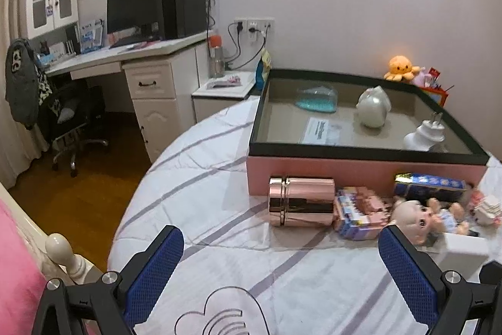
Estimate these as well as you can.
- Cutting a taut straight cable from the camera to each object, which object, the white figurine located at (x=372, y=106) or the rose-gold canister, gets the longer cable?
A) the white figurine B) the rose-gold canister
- A
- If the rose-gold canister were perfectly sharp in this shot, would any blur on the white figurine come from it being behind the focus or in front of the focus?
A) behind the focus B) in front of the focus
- A
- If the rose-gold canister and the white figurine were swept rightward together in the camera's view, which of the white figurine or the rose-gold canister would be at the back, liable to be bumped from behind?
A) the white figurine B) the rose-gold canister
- B
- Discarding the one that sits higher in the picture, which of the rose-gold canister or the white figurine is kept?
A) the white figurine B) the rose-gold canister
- B
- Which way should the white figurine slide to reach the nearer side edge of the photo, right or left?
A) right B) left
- A
